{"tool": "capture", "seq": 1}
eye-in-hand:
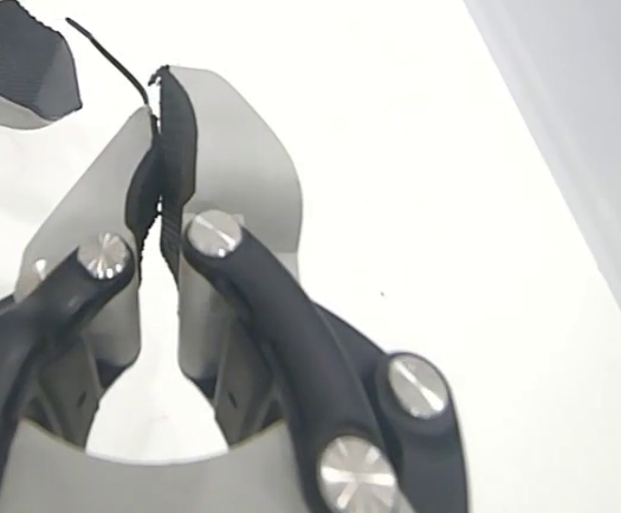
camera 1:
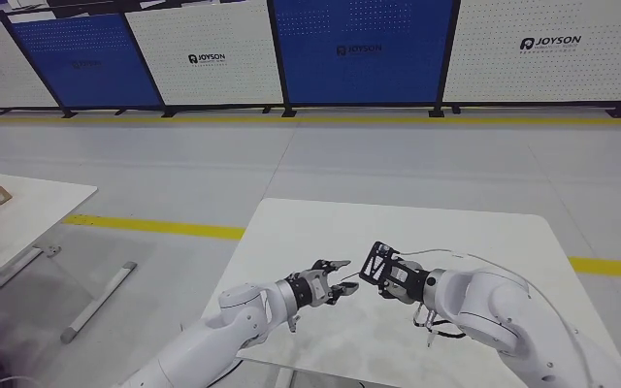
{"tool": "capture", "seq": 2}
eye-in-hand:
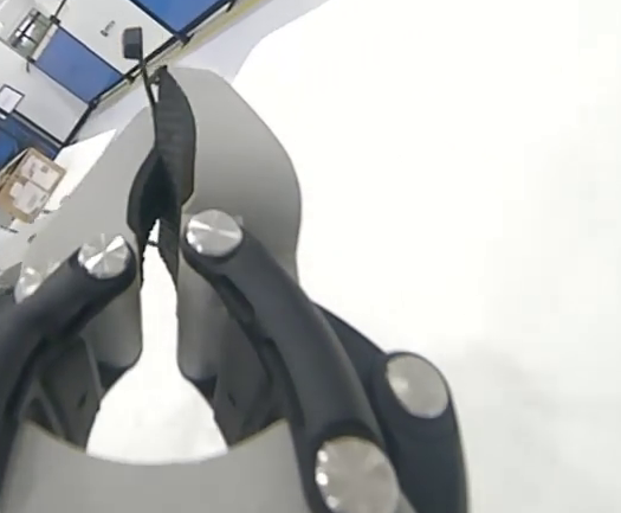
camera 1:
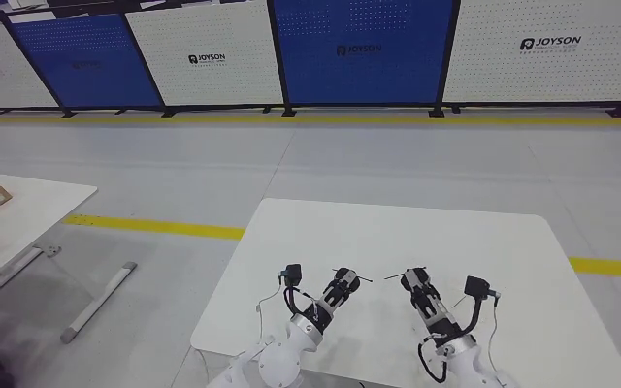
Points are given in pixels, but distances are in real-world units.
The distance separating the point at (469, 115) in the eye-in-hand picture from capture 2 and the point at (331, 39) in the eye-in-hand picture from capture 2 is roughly 9.9 inches.
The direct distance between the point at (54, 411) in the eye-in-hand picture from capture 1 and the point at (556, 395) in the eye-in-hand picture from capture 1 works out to 18.6 inches.
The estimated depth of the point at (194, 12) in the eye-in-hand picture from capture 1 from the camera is 14.0 inches.
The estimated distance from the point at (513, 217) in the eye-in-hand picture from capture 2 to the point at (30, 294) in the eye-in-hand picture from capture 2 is 10.3 inches.
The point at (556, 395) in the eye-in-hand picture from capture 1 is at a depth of 19.5 inches.
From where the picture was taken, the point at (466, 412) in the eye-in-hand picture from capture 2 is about 10.7 inches away.
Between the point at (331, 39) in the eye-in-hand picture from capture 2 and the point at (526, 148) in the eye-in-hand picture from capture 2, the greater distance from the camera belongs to the point at (331, 39) in the eye-in-hand picture from capture 2.
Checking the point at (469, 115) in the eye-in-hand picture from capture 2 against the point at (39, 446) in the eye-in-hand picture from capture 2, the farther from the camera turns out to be the point at (469, 115) in the eye-in-hand picture from capture 2.
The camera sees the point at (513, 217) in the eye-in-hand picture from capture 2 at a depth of 11.8 inches.
